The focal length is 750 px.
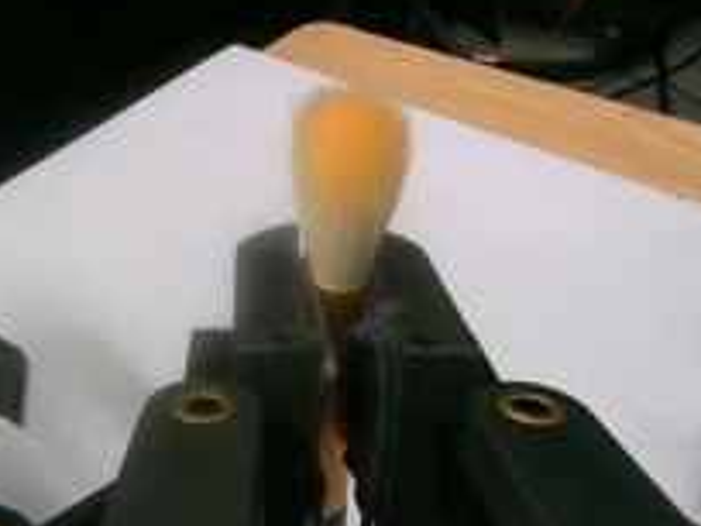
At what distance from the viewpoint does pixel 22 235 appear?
0.50 m

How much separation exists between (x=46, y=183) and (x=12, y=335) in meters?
0.15

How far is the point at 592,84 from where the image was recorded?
1673 mm

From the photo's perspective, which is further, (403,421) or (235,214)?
(235,214)

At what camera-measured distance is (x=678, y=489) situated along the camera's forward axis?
319 millimetres

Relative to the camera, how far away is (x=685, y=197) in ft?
1.55

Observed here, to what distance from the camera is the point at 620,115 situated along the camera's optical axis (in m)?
0.54

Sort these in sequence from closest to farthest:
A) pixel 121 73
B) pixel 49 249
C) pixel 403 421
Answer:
pixel 403 421 < pixel 49 249 < pixel 121 73

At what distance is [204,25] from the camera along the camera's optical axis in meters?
1.34

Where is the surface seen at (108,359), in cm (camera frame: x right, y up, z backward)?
(-13.6, -5.4, -40.5)

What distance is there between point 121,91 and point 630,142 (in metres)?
0.93

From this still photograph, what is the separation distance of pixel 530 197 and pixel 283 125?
0.634ft

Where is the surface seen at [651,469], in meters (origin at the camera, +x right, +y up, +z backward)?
(0.122, -0.085, -0.327)

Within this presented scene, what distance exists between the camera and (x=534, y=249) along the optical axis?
0.43 m

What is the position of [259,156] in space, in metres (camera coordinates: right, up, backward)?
(-0.066, 0.076, -0.531)

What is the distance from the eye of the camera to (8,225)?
1.678 feet

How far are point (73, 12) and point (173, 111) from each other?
623mm

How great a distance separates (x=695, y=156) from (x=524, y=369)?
221 millimetres

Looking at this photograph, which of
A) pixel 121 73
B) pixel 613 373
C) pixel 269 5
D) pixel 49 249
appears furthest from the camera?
pixel 269 5

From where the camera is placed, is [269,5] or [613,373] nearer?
[613,373]

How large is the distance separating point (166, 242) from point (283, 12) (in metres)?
1.18

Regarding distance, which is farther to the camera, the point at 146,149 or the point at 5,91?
the point at 5,91

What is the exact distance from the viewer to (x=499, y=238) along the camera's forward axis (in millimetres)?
437
